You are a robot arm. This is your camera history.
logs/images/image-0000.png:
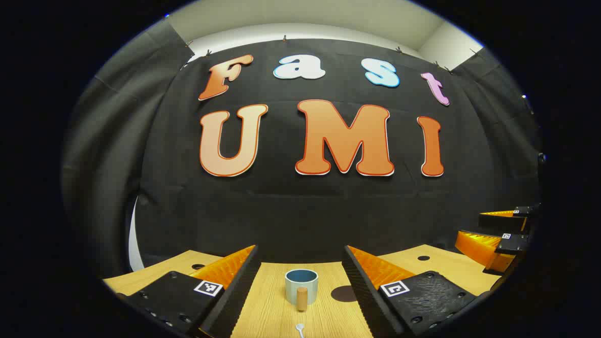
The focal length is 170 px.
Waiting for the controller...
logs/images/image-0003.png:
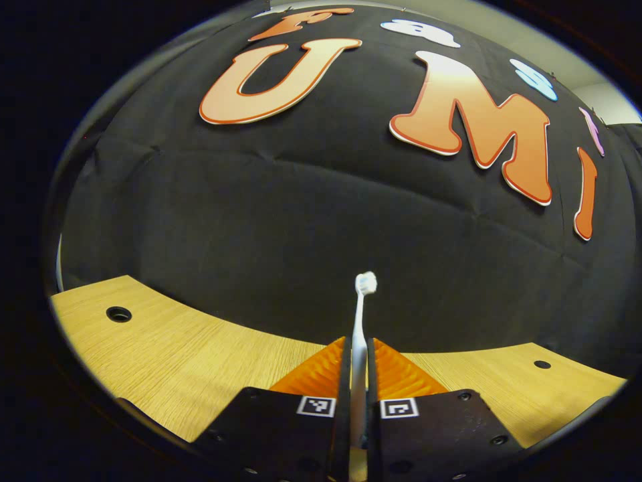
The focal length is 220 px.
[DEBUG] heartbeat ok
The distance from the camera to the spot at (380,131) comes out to 28.0 cm.
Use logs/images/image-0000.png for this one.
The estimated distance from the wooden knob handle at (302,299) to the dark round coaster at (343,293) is 17.5 cm.
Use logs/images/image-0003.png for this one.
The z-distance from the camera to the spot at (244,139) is 29.8 cm.
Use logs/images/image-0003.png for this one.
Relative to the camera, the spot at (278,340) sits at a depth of 33.4 cm.
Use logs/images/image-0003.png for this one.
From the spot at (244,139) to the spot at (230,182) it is 8.4 cm.
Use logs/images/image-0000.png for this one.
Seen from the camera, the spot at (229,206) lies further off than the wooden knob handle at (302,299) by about 32.6 cm.
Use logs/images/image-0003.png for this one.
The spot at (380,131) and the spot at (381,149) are 3.7 cm apart.
